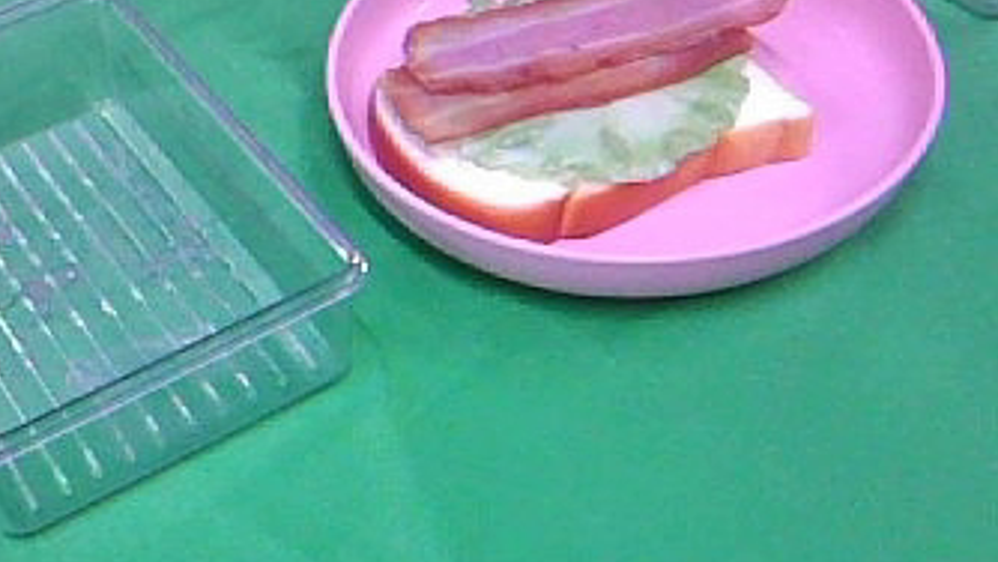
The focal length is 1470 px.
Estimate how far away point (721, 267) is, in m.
0.46
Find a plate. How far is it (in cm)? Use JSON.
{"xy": [853, 43], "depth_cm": 53.9}
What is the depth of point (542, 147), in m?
0.49
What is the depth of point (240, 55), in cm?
58.5
